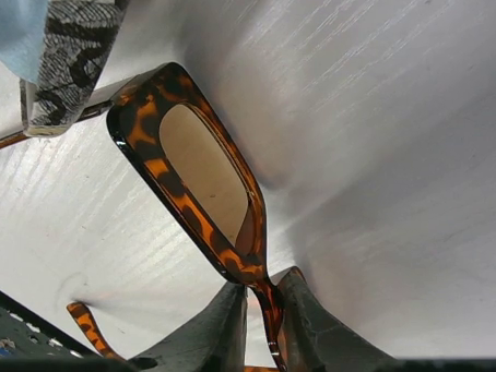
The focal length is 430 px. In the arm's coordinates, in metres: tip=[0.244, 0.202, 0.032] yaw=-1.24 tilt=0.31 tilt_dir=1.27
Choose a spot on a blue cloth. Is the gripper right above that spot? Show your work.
Blue cloth: at (12, 3)
Spot straight below the gripper: (280, 239)
Offset right in the image ≈ -0.050 m
Offset up in the image ≈ 0.089 m
Image right, in the arm's axes = (cos(yaw), sin(yaw)) = (cos(-1.24), sin(-1.24)) = (0.325, -0.946)
Image up, in the arm's axes = (-sin(yaw), cos(yaw)) = (0.946, 0.325)
Move = offset right · image right + offset up · image up = -0.050 · (0.325, -0.946) + 0.089 · (0.946, 0.325) = (0.068, 0.076) m
New position = tip + move = (0.244, 0.202) + (0.068, 0.076) = (0.312, 0.278) m
Length of the move = √(0.068² + 0.076²) = 0.102 m
Lined up (within 0.02 m)? 0.102 ≥ 0.02, so no
